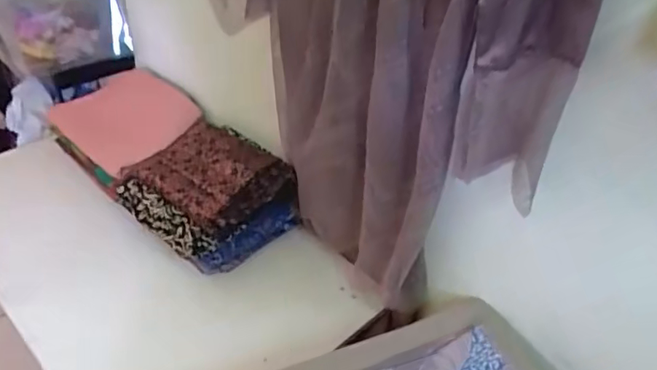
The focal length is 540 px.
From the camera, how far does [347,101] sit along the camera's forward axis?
0.753 metres

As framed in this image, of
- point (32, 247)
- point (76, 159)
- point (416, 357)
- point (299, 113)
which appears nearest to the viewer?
point (416, 357)

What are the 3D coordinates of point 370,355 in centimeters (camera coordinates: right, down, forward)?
(5.5, 22.4, 71.3)

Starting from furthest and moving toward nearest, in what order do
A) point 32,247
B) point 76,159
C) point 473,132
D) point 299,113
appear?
point 76,159 → point 32,247 → point 299,113 → point 473,132

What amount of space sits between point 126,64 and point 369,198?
712 millimetres

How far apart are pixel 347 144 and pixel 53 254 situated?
587 mm

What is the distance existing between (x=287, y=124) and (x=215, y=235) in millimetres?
219

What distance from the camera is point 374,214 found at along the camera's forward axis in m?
0.792

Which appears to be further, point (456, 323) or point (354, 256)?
point (354, 256)

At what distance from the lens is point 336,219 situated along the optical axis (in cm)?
92.9

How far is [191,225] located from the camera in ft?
2.961

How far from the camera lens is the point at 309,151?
884 millimetres

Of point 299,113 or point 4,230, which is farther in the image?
point 4,230

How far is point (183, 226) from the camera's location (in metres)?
0.915

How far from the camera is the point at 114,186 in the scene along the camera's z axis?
3.352 feet

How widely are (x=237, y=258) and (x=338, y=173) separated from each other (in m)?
0.249

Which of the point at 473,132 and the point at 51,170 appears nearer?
the point at 473,132

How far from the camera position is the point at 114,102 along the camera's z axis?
1129 mm

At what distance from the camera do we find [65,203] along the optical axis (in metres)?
1.048

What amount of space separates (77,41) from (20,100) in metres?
0.234

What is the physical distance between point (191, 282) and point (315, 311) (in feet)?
0.720

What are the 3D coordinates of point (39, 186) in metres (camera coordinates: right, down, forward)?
(-0.566, 0.004, 1.066)

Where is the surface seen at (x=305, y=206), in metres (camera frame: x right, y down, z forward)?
(-0.043, 0.040, 1.015)
